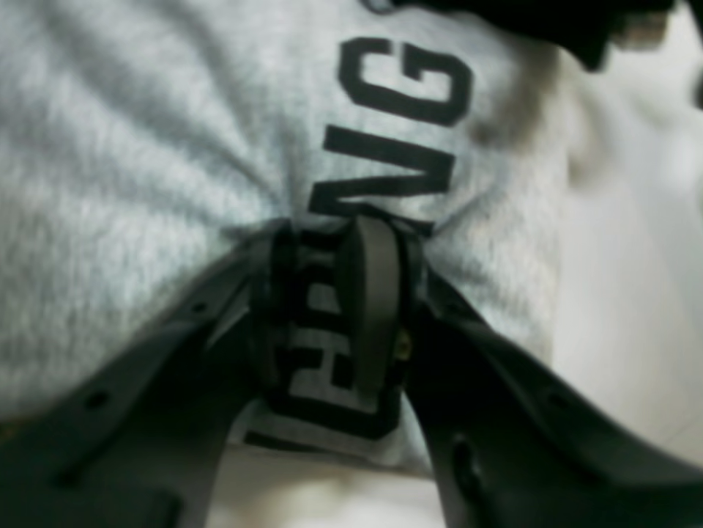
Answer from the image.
Prompt: Of the printed T-shirt near [75, 182] and the point at [356, 44], which sits deeper in the scene?
Response: The farther one is the point at [356, 44].

Prompt: Is it the point at [45, 328] or the point at [217, 160] that's farther from the camera?
Response: The point at [217, 160] is the farther one.

Prompt: What distance separates the point at [28, 179] from the camera?
Response: The depth is 10.2 centimetres.

Prompt: Find the depth of the point at [129, 23].
Response: Somewhere near 11.6 centimetres.

Prompt: Tell me the distance from the viewpoint to the point at [411, 186].
Response: Its depth is about 12.8 centimetres.

Prompt: If I'm looking through this camera, how far away is the point at [0, 405]?
Response: I'd say 9.5 centimetres.

